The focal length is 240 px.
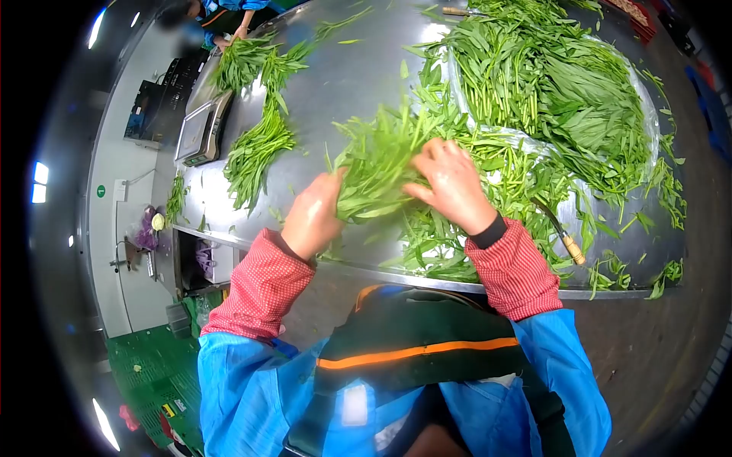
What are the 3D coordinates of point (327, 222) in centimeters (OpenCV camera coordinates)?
(-8.9, -0.6, 31.5)

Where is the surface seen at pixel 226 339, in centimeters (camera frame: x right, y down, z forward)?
(-23.2, 15.8, 24.0)

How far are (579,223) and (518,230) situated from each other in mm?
291

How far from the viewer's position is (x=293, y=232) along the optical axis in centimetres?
30.4

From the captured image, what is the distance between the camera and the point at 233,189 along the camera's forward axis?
711mm

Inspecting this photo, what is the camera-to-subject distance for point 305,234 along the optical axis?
0.299m

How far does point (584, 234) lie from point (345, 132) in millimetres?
554

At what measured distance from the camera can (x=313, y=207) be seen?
302 millimetres

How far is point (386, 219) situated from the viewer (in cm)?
55.6

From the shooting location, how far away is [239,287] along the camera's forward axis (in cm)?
27.3

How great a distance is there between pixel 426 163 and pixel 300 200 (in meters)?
0.184

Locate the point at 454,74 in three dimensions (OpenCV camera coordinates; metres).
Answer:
(0.149, -0.365, 0.459)

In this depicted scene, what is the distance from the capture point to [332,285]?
61.20 inches

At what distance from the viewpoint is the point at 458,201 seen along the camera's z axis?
0.993 feet

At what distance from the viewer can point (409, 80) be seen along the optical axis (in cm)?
53.6

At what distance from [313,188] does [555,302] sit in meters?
0.391

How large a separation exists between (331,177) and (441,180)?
0.503 feet
